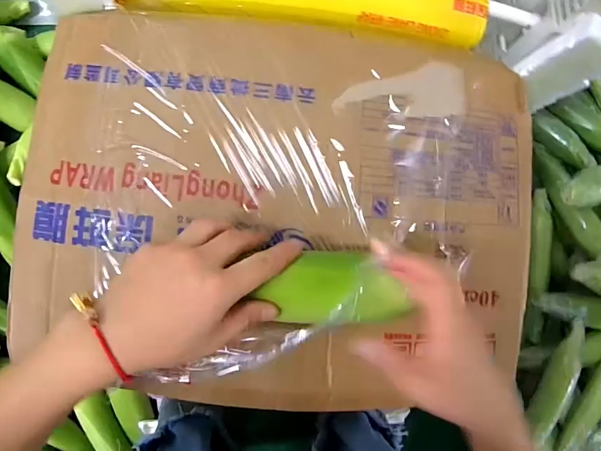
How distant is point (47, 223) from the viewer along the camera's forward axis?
0.33 metres

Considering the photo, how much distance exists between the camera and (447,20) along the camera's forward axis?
16.18 inches

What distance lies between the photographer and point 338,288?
0.33 meters

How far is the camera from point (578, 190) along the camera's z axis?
0.55 m

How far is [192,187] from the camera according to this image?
1.169 feet

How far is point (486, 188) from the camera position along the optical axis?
0.40 meters

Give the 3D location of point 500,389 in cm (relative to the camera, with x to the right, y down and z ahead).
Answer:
(14.1, 12.0, 27.3)

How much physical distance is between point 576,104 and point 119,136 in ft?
2.33

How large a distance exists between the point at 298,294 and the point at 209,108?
0.577 feet

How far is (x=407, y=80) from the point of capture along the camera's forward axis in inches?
15.14

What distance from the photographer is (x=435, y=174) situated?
0.39 m

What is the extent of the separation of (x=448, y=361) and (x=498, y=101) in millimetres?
277

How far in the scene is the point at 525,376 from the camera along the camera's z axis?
62.6 cm

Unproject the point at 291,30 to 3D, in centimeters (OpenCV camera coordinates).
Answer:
(-0.9, -18.1, 37.9)

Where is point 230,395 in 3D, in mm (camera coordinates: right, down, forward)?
(-61, 149, 358)

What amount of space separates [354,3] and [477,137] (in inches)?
7.26
